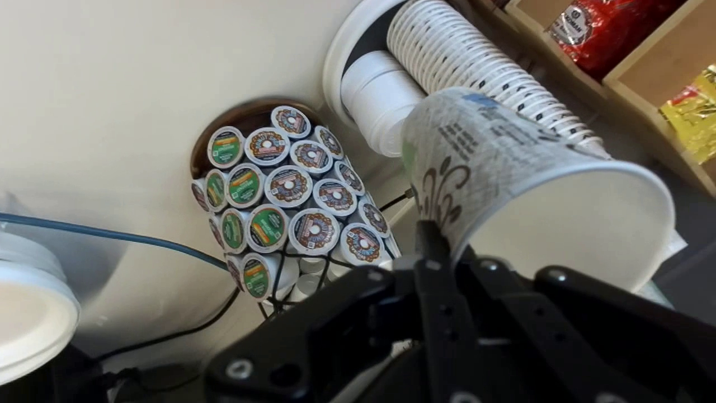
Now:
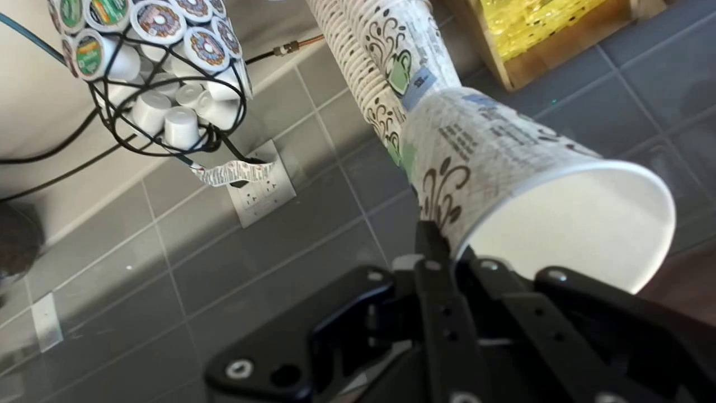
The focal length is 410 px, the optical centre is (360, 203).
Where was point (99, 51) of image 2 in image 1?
[265, 274]
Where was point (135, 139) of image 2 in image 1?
hidden
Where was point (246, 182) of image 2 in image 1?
hidden
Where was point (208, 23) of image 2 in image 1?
[355, 212]
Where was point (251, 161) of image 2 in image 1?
hidden
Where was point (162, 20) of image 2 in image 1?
[317, 229]
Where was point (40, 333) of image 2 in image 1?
out of view
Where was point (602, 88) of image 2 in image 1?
out of view
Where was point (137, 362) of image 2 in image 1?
out of view
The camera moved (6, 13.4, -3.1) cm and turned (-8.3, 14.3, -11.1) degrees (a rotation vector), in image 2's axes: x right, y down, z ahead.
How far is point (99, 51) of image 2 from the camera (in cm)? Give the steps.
Match in image 1: (265, 274)
Lens distortion: small
With the camera's turn undone = (265, 274) rotated by (8.3, -14.3, 11.1) degrees = (143, 186)
Disparity in y = 186 - 51 = 135 px
Pixels from centre = 186 - 203 = -17 px
Depth = (focal length × move down - pixels from centre × move ahead) / disparity = (410 × 13.4 - (-17) × (-3.1)) / 135 = (5494 - 52.7) / 135 = 5441.3 / 135 = 40.3 cm
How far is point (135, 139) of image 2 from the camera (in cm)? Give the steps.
Match in image 1: hidden, so can't triangulate
Depth by eye ≈ 53.8 cm
